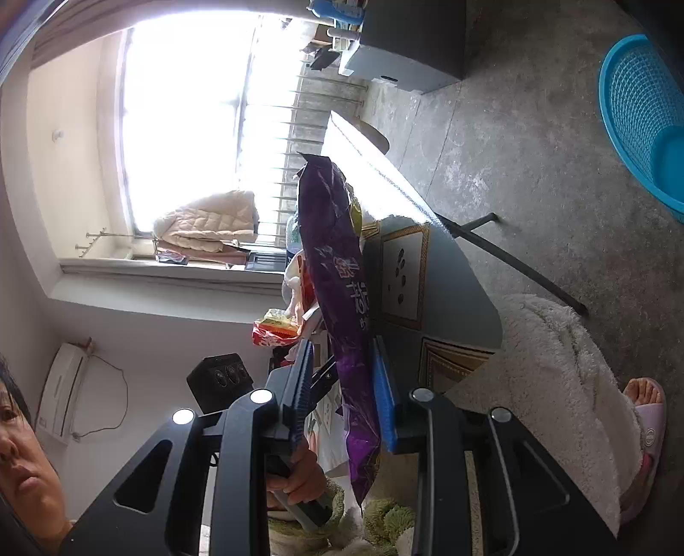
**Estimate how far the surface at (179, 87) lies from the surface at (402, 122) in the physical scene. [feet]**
about 6.8 ft

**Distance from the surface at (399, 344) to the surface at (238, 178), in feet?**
about 8.3 ft

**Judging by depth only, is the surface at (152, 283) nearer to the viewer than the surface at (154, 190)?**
yes

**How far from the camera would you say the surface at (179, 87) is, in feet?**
about 5.1 ft

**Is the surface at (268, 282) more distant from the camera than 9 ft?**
no

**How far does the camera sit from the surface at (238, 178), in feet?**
about 7.3 ft

